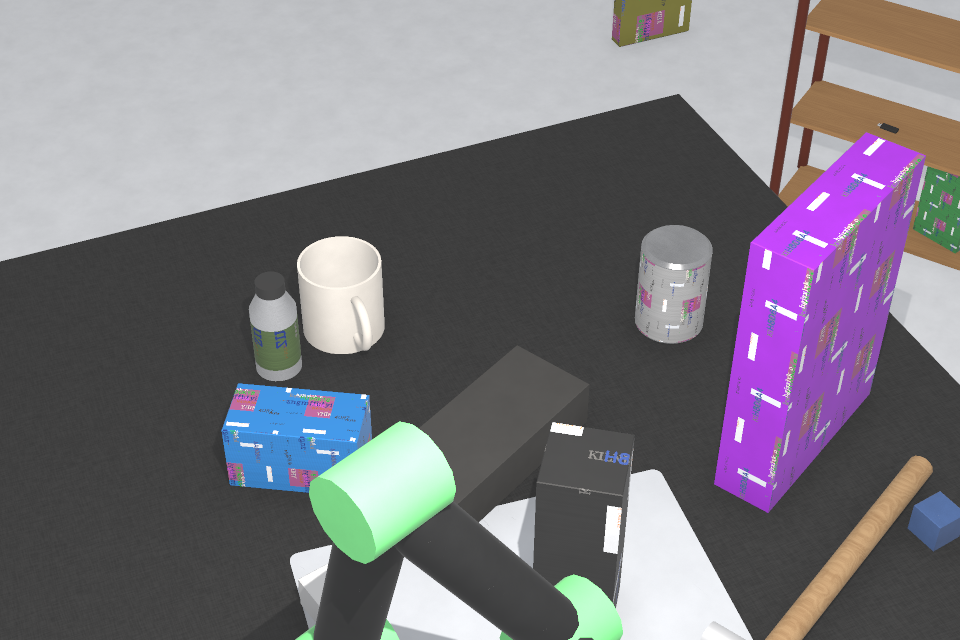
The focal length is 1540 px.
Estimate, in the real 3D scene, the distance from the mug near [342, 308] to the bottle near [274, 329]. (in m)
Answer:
0.08 meters
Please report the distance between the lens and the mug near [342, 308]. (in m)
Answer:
1.59 meters
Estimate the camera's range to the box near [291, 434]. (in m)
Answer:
1.44 meters
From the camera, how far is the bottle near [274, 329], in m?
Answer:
1.56 meters
